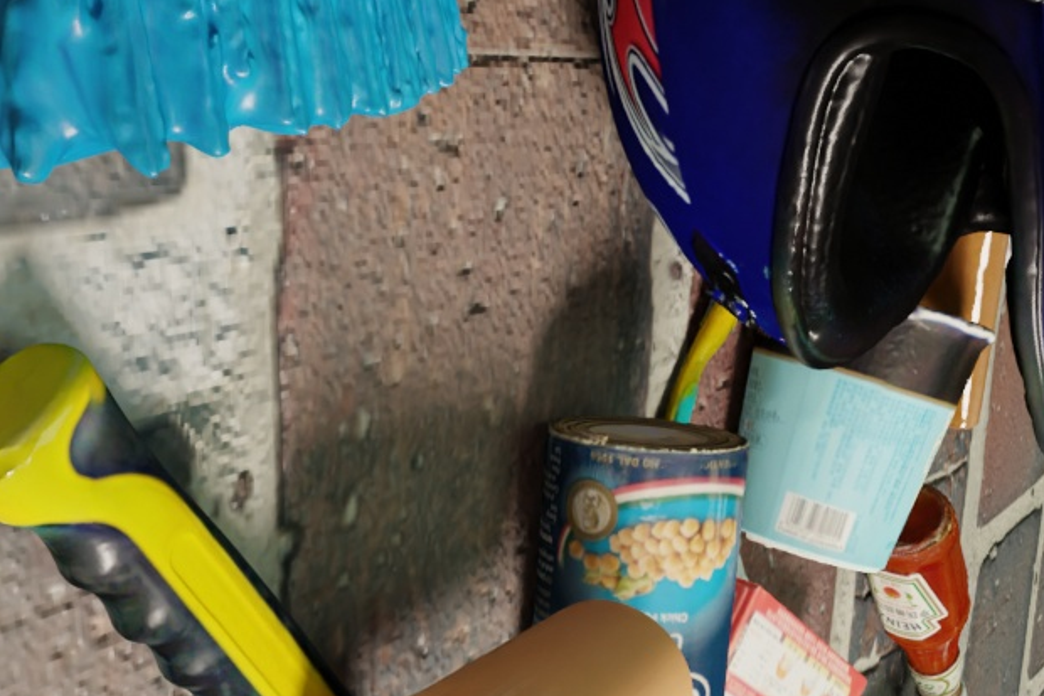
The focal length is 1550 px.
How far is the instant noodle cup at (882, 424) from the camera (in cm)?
70.7
